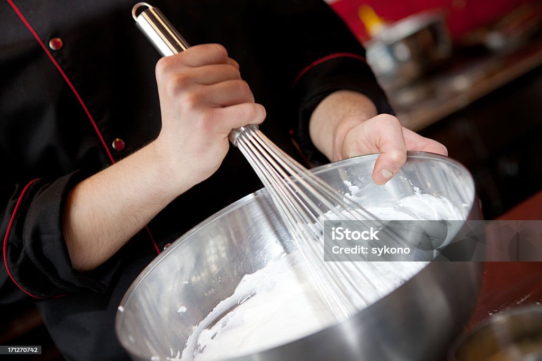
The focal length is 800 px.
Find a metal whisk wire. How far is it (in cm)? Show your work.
Pixel: (286, 189)
Edge pixels: (144, 2), (368, 301)
Span in the image = sqrt((368 - 144)^2 + (301 - 2)^2) = 374 px
Actual span: about 34.1 cm
Depth = focal length * actual span / span in the image = 800 * 34.1 / 374 = 72.9 cm
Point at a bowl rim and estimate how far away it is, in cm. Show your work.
Pixel: (253, 197)
Edge pixels: (117, 308), (464, 167)
Span in the image = sqrt((464 - 117)^2 + (308 - 167)^2) = 375 px
Actual span: about 34.5 cm
Depth = focal length * actual span / span in the image = 800 * 34.5 / 375 = 73.6 cm
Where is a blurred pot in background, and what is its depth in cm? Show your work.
Pixel: (406, 46)
Edge pixels: (367, 53), (450, 38)
Span in the image = sqrt((450 - 367)^2 + (53 - 38)^2) = 84 px
Actual span: about 20.6 cm
Depth = focal length * actual span / span in the image = 800 * 20.6 / 84 = 196.2 cm
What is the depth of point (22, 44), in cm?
87.8
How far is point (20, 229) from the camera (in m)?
0.80
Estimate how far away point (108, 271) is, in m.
0.87
